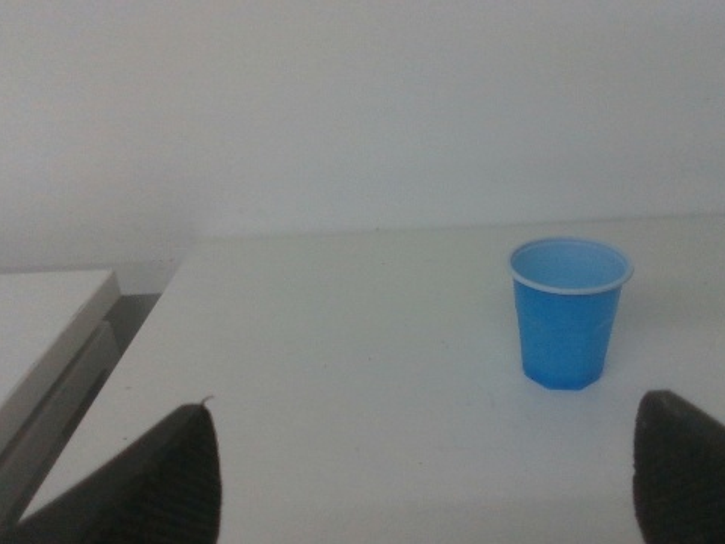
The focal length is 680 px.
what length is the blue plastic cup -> 91 mm
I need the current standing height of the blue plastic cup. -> 74 mm
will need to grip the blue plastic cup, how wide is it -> 54 mm
